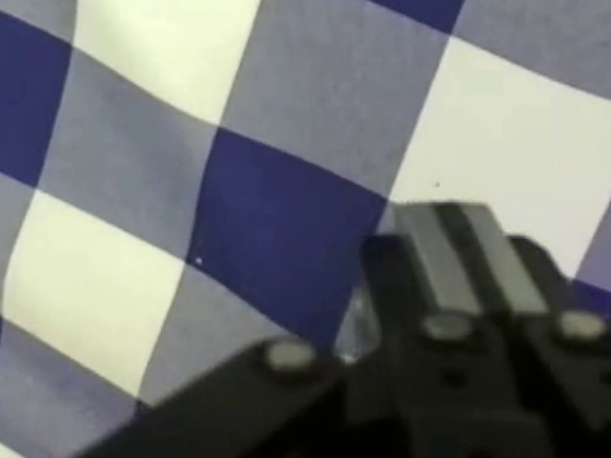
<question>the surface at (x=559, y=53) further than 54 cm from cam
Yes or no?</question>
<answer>No.</answer>
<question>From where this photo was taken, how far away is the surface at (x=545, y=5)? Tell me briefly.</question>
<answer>It's roughly 23.5 cm from the lens.</answer>
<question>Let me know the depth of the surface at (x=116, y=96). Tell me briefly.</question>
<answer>Roughly 27.3 cm.</answer>
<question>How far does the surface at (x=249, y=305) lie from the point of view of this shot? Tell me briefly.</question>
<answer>It's 28.2 cm away.</answer>
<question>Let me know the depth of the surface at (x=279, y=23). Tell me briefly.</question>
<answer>Somewhere near 25.4 cm.</answer>
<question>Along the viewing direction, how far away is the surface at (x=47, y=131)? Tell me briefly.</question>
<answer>The camera is 28.2 cm from the surface at (x=47, y=131).</answer>
